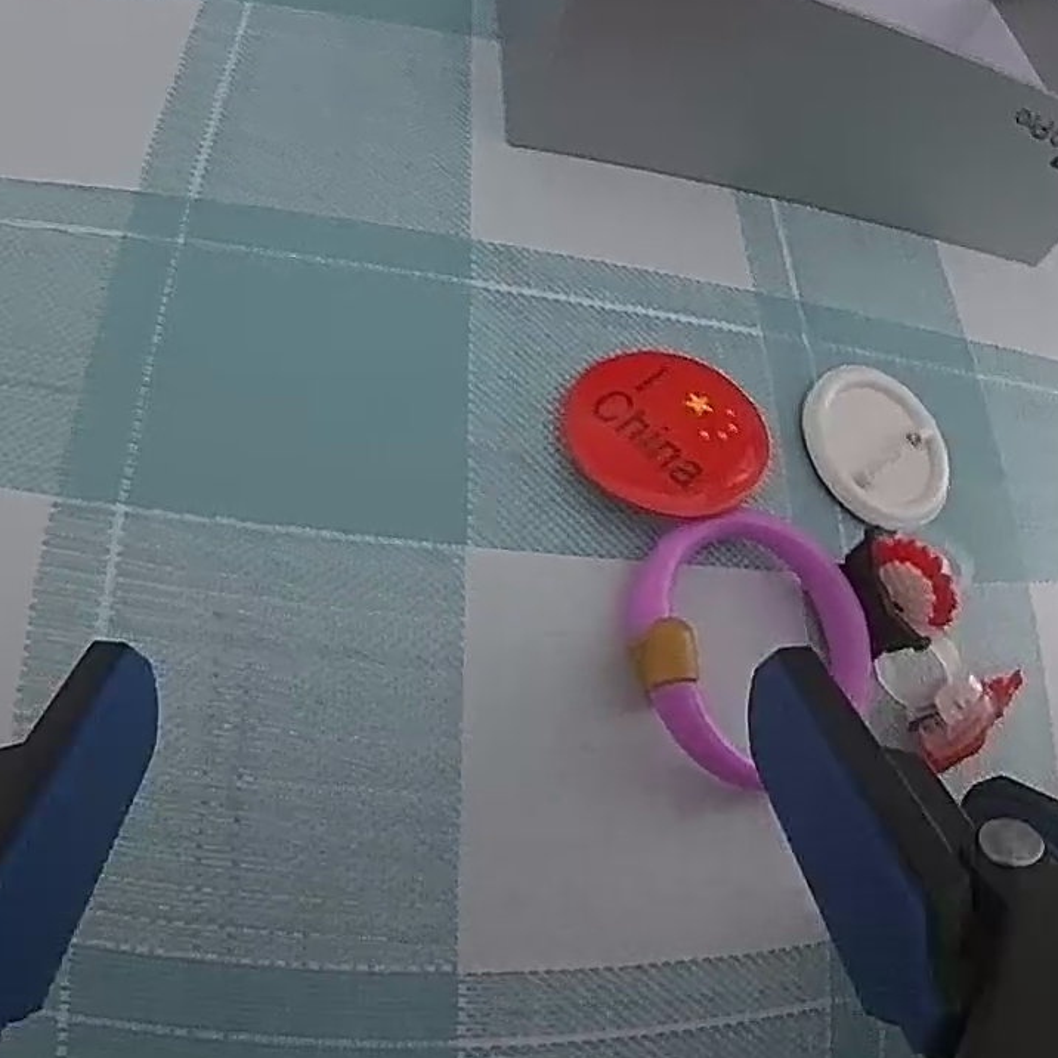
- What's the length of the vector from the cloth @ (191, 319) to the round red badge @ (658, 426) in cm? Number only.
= 9
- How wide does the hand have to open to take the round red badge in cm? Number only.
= 4
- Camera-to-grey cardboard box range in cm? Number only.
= 18
